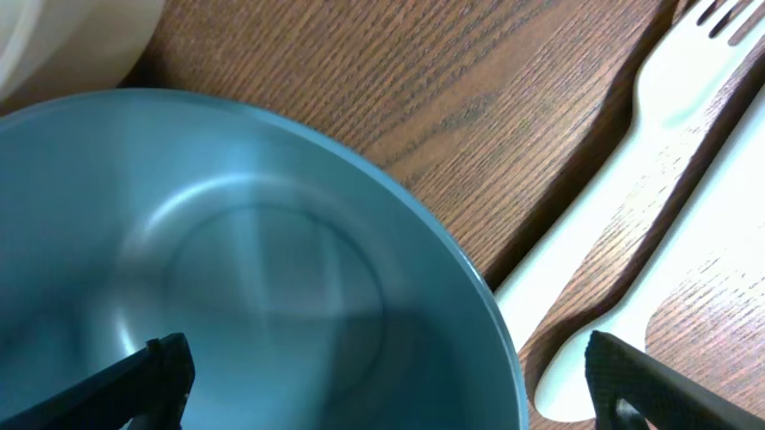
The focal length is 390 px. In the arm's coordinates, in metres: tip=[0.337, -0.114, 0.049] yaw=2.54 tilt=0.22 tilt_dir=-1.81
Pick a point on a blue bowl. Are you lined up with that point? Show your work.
Blue bowl: pixel (200, 222)
Where the gripper would land: (389, 278)
Gap right in the image: about -0.075 m
Gap up in the image: about 0.018 m
Image right, in the arm's axes = (cos(yaw), sin(yaw)) = (cos(2.54), sin(2.54)) = (-0.824, 0.566)
Image up, in the arm's axes = (-sin(yaw), cos(yaw)) = (-0.566, -0.824)
Move = gap right * image right + gap up * image up = -0.075 * (-0.824, 0.566) + 0.018 * (-0.566, -0.824) = (0.052, -0.057) m
Goal = tip + move = (0.337, -0.114) + (0.052, -0.057) = (0.389, -0.171) m
Distance to move = sqrt(0.052^2 + (-0.057)^2) = 0.077 m
Lined up (within 0.02 m)? 0.077 >= 0.02, so no
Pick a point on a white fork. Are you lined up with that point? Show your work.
White fork: pixel (691, 63)
Where the gripper would land: (389, 278)
Gap right in the image: about 0.094 m
Gap up in the image: about 0.075 m
Image right, in the arm's axes = (cos(yaw), sin(yaw)) = (cos(2.54), sin(2.54)) = (-0.824, 0.566)
Image up, in the arm's axes = (-sin(yaw), cos(yaw)) = (-0.566, -0.824)
Move = gap right * image right + gap up * image up = 0.094 * (-0.824, 0.566) + 0.075 * (-0.566, -0.824) = (-0.120, -0.009) m
Goal = tip + move = (0.337, -0.114) + (-0.120, -0.009) = (0.217, -0.123) m
Distance to move = sqrt((-0.120)^2 + (-0.009)^2) = 0.120 m
Lined up (within 0.02 m)? 0.120 >= 0.02, so no
